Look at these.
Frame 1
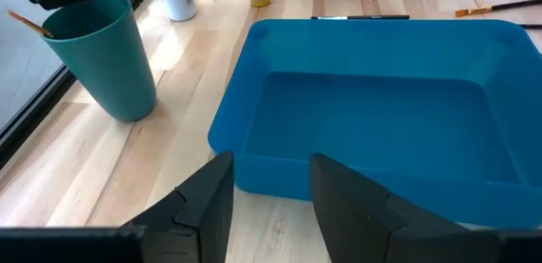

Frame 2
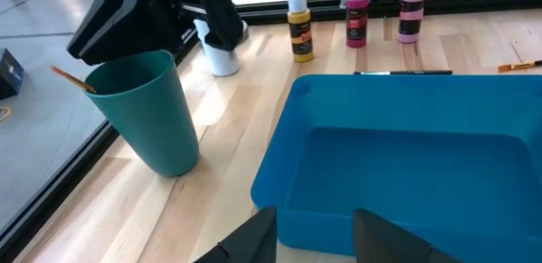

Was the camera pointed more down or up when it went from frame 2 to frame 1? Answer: Down
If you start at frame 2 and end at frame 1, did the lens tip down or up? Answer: Down
